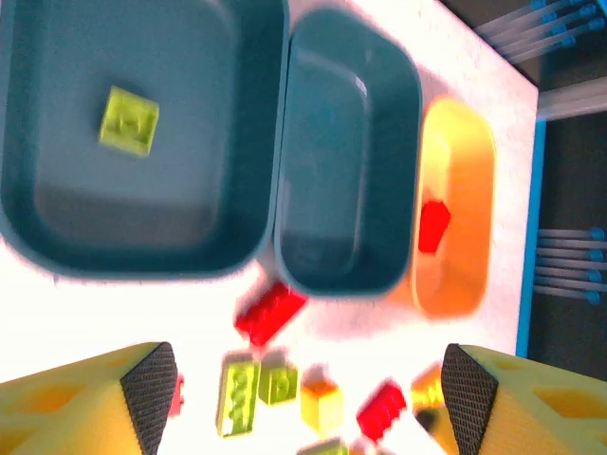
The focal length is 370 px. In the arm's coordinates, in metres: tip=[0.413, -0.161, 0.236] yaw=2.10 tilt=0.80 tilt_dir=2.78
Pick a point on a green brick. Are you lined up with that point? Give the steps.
Green brick: at (129, 119)
Where the gripper would land, going straight down: (142, 283)
Error right in the picture ≈ 0.001 m
Error up in the picture ≈ 0.107 m
Picture right, in the arm's axes = (cos(yaw), sin(yaw)) = (cos(2.10), sin(2.10)) = (-0.505, 0.863)
Picture up, in the arm's axes = (-sin(yaw), cos(yaw)) = (-0.863, -0.505)
Move = error right × picture right + error up × picture up = 0.001 × (-0.505, 0.863) + 0.107 × (-0.863, -0.505) = (-0.093, -0.053) m
Target = tip + move = (0.413, -0.161) + (-0.093, -0.053) = (0.320, -0.214) m
Distance to move = √((-0.093)² + (-0.053)²) = 0.107 m
Lined up (within 0.02 m)? 0.107 ≥ 0.02, so no
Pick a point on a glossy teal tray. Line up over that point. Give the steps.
Glossy teal tray: at (191, 194)
Where the gripper would land, going straight down: (142, 283)
Error right in the picture ≈ 0.052 m
Error up in the picture ≈ 0.060 m
Picture right, in the arm's axes = (cos(yaw), sin(yaw)) = (cos(2.10), sin(2.10)) = (-0.505, 0.863)
Picture up, in the arm's axes = (-sin(yaw), cos(yaw)) = (-0.863, -0.505)
Move = error right × picture right + error up × picture up = 0.052 × (-0.505, 0.863) + 0.060 × (-0.863, -0.505) = (-0.078, 0.015) m
Target = tip + move = (0.413, -0.161) + (-0.078, 0.015) = (0.335, -0.146) m
Distance to move = √((-0.078)² + 0.015²) = 0.079 m
Lined up before moving (within 0.02 m)? 0.079 ≥ 0.02, so no
